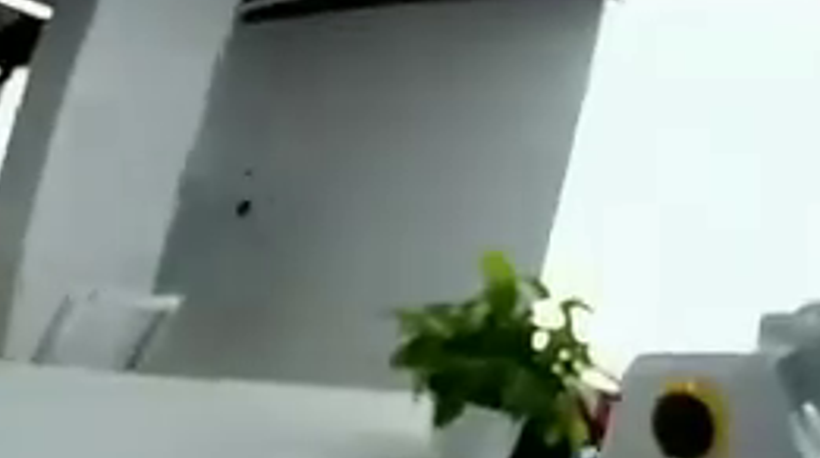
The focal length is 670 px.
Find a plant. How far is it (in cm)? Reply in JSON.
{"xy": [504, 349], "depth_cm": 104.2}
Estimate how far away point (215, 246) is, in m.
3.277
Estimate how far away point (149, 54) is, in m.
2.475
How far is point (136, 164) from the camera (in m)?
2.588
